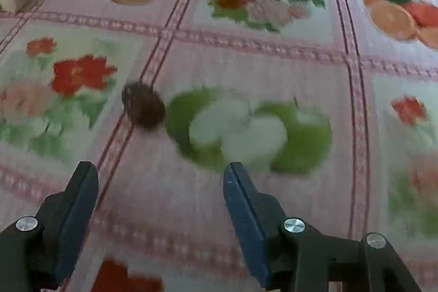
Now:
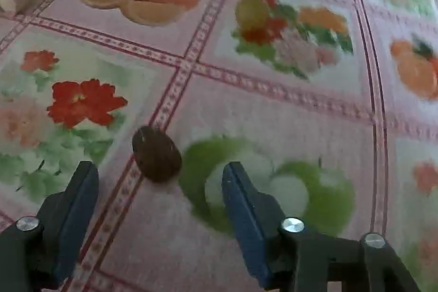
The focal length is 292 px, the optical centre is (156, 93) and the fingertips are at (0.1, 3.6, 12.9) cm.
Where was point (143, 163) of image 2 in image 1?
[132, 113]
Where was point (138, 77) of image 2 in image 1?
[126, 48]
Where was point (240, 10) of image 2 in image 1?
out of view
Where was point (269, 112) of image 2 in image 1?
[244, 63]
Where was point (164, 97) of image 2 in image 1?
[149, 61]
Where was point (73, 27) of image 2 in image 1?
[67, 16]
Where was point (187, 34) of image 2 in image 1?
[168, 8]
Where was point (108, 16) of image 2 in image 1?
[97, 3]
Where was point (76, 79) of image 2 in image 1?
[73, 57]
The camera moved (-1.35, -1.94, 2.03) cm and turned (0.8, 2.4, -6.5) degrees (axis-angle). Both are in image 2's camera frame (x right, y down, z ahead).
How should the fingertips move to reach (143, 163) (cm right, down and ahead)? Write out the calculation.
Match in image 1: (132, 113)
Lens distortion: small
Corrected for the turn = (132, 113) rotated by (-0.8, -2.4, 6.5) degrees = (117, 114)
Disparity in y = 114 - 163 = -49 px
Pixels from centre = 114 - 93 = 21 px
Depth = (focal length * move down - pixels from centre * move ahead) / disparity = (292 * (-1.94) - 21 * 2.03) / (-49) = (-566.48 - 42.63) / (-49) = -609.11 / (-49) = 12.4 cm
Right of the camera = (x - centre x) * depth / focal length = (143 - 156) * 12.4 / 292 = -0.6 cm
Down from the camera = (y - centre y) * depth / focal length = (163 - 93) * 12.4 / 292 = 3.0 cm
From the fingertips = (right, down, depth) - fingertips = (-0.6, 3.0, 12.4) - (0.1, 3.6, 12.9) = (-0.7, -0.6, -0.5) cm
If I closed now, would that point be between the fingertips? yes
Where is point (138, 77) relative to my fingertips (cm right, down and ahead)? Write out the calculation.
Match in image 1: (126, 48)
Lens distortion: small
Corrected for the turn = (126, 48) rotated by (-0.8, -2.4, 6.5) degrees = (119, 48)
Disparity in y = 48 - 77 = -29 px
Pixels from centre = 48 - 93 = -45 px
Depth = (focal length * move down - pixels from centre * move ahead) / disparity = (292 * (-1.94) - (-45) * 2.03) / (-29) = (-566.48 - (-91.35)) / (-29) = -475.13 / (-29) = 16.4 cm
Right of the camera = (x - centre x) * depth / focal length = (138 - 156) * 16.4 / 292 = -1.0 cm
Down from the camera = (y - centre y) * depth / focal length = (77 - 93) * 16.4 / 292 = -0.9 cm
From the fingertips = (right, down, depth) - fingertips = (-1.0, -0.9, 16.4) - (0.1, 3.6, 12.9) = (-1.1, -4.5, 3.5) cm
If I closed now, would that point be between the fingertips? no
